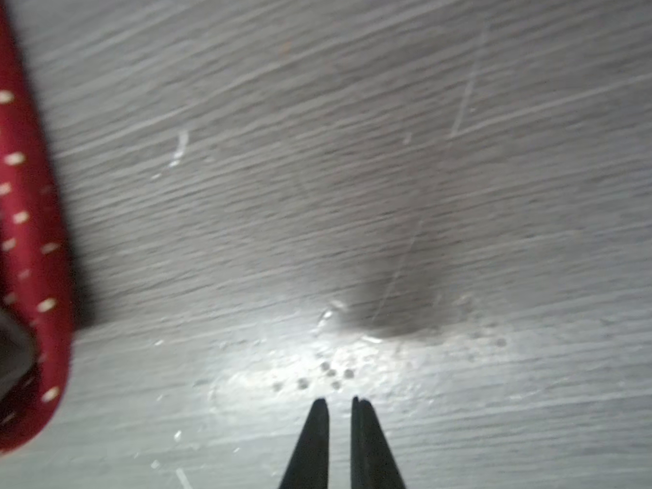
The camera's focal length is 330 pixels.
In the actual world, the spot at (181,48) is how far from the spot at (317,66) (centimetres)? About 4.3 centimetres apart.
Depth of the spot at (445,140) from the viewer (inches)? 3.7 inches from the camera.
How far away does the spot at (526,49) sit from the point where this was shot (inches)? Looks like 3.2 inches.
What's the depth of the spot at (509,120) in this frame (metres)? Looks like 0.088 metres.
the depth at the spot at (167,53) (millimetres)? 102 millimetres or so.
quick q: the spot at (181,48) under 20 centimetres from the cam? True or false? True
